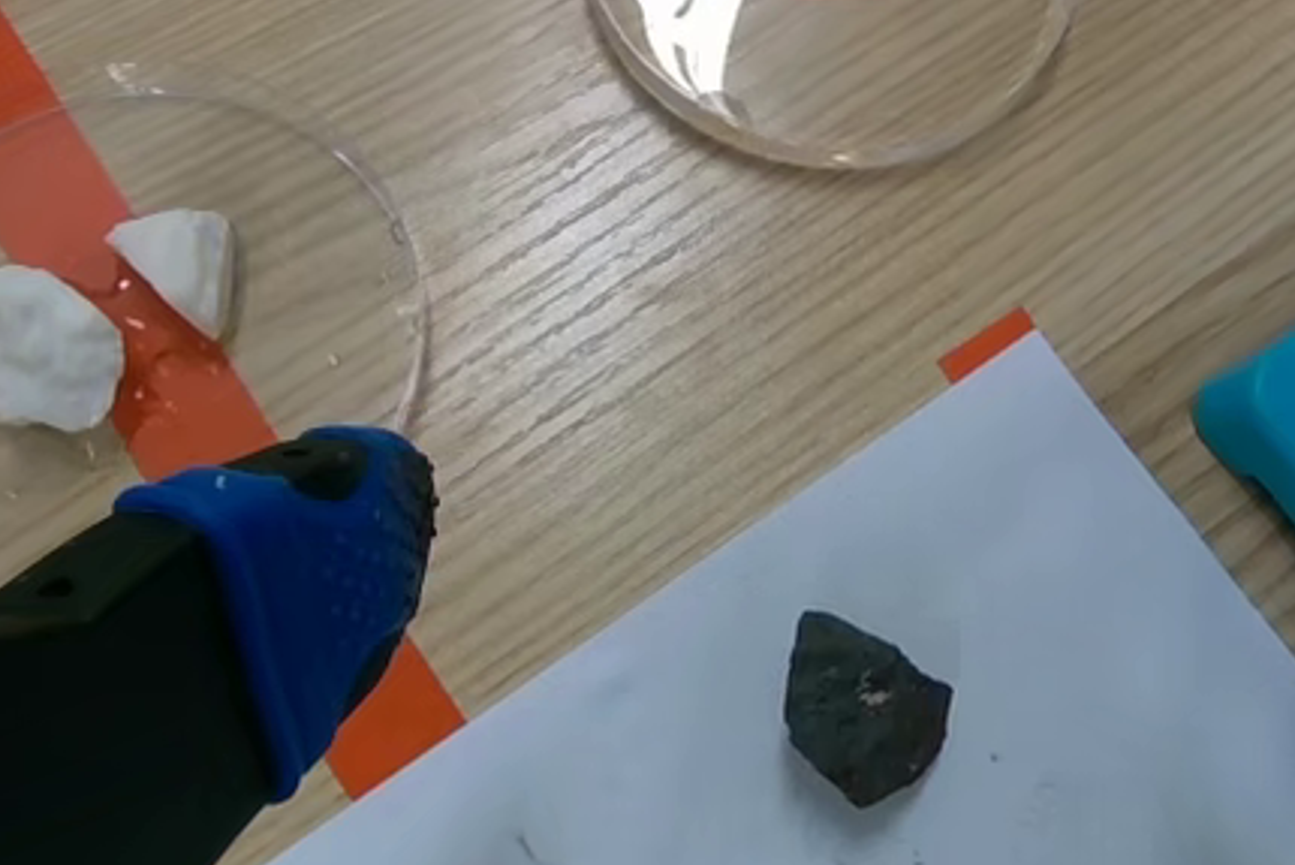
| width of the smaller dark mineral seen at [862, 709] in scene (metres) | 0.026 |
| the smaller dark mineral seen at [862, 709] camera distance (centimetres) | 17.4 |
